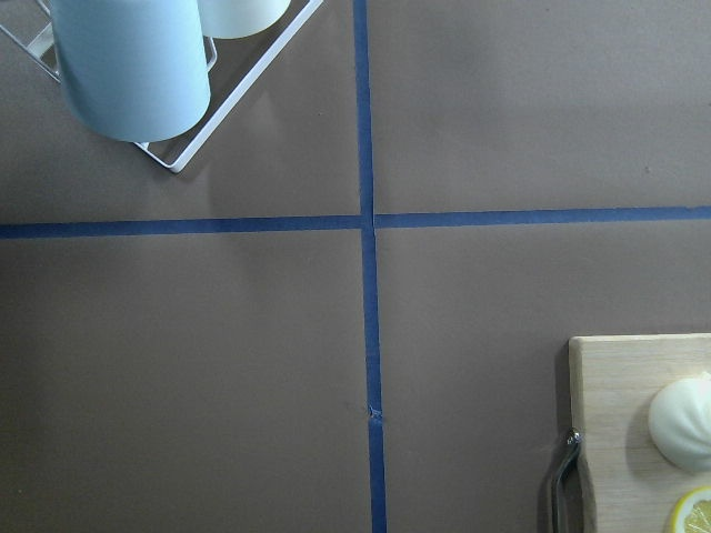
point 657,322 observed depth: 37.2 cm.
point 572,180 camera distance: 37.9 cm.
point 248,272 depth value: 36.5 cm.
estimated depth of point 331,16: 38.3 cm.
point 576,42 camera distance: 38.8 cm.
